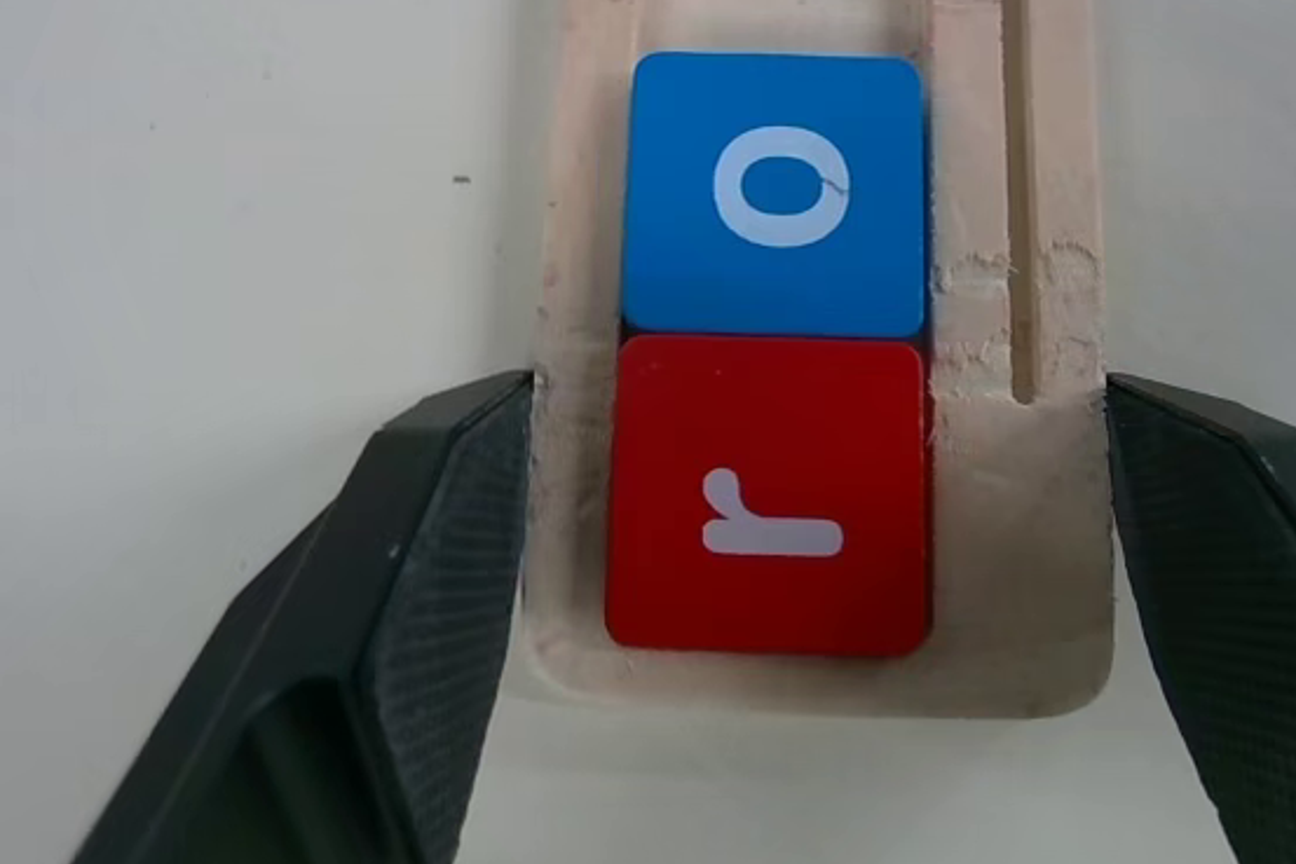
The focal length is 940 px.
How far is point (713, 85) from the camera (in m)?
0.097
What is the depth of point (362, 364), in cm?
11.6
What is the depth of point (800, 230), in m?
0.095
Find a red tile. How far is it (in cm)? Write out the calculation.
Location: (767, 488)
Edges: (766, 652), (774, 339)
Span in the image = sqrt((774 - 766)^2 + (652 - 339)^2) = 313 px
Real span: about 3.1 cm
Depth = focal length * real span / span in the image = 940 * 3.1 / 313 = 9.3 cm
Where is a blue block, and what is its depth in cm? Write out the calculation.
Location: (779, 167)
Edges: (626, 195), (924, 195)
Span in the image = 924 - 626 = 298 px
Real span: about 3.1 cm
Depth = focal length * real span / span in the image = 940 * 3.1 / 298 = 9.8 cm
